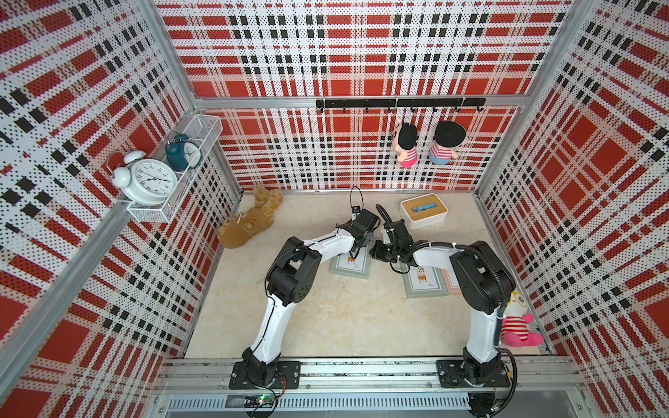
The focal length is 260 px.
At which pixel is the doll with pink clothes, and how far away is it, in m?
(404, 143), 0.951 m
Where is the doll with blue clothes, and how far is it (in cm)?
(443, 148), 99.0 cm
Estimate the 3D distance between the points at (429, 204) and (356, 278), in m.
0.458
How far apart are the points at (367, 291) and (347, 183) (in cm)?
57.1
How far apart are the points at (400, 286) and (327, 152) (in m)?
0.640
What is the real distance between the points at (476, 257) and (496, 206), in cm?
69.8
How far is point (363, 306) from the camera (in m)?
0.888
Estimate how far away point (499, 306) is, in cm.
55.0
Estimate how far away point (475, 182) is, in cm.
124.1
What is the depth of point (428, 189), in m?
1.283
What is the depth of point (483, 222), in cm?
113.5
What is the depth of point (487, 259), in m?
0.551
